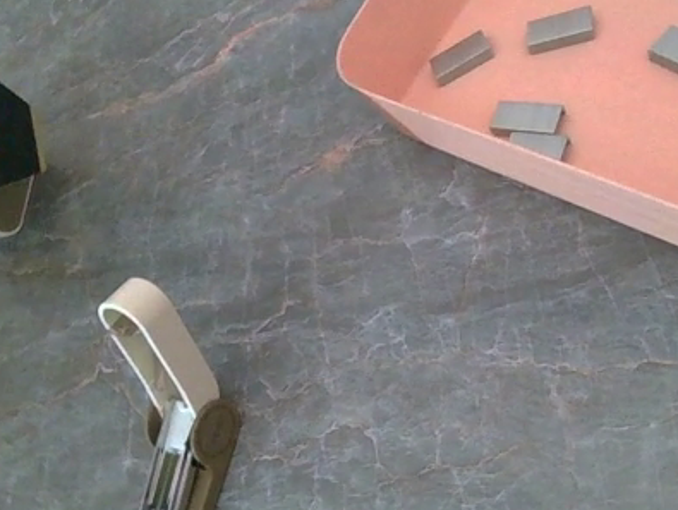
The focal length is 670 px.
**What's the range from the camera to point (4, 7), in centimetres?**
Roughly 53.1 centimetres.

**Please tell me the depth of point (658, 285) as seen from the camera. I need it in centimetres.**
Close to 21.8 centimetres.

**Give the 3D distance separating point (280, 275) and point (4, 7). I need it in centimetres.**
They're about 37.7 centimetres apart.

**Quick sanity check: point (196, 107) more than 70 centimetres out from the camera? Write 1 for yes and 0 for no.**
0

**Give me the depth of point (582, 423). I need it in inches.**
Looks like 8.3 inches.

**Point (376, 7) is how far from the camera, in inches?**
That's 10.9 inches.

